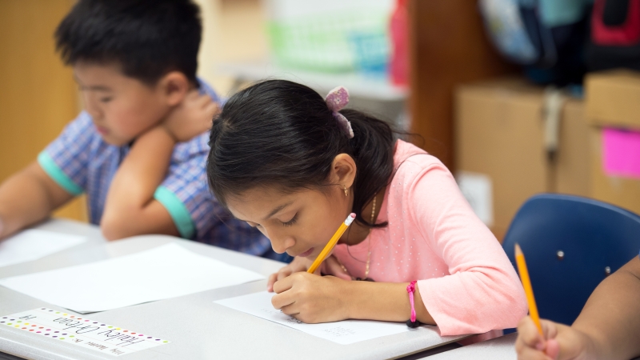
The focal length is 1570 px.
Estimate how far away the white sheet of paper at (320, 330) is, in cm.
195.1
